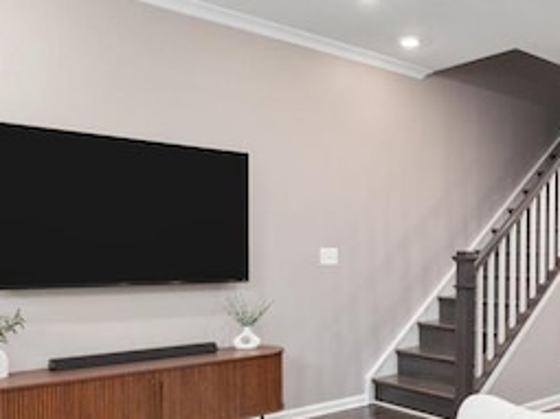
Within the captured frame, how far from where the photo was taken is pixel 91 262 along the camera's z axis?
387 cm

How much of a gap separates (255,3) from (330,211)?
1.55 m

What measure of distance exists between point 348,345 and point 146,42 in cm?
255

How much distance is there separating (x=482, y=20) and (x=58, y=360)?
333 centimetres

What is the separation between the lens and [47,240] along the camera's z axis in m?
3.76

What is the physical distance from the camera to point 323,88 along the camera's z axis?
4.85 metres

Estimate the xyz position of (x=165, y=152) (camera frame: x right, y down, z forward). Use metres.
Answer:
(-0.66, -0.34, 4.15)

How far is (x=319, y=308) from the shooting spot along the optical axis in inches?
187

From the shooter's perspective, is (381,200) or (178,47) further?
(381,200)

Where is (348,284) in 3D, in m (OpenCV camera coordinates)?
(0.55, 0.59, 4.90)

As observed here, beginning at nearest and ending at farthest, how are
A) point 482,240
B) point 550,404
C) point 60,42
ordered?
point 60,42
point 550,404
point 482,240

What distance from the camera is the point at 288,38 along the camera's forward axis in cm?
467

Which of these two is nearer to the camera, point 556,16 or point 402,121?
point 556,16

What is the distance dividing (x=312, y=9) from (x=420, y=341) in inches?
110

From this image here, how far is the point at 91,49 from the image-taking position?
3.99 metres

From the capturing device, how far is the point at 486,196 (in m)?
5.96

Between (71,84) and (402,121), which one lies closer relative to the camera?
(71,84)

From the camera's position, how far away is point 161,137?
13.7 ft

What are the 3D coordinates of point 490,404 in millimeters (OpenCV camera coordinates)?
(879, 815, 2476)

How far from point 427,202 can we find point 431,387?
64.0 inches

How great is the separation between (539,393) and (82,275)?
132 inches

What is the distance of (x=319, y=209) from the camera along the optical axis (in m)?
4.78

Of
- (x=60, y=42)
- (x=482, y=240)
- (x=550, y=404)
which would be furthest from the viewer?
(x=482, y=240)
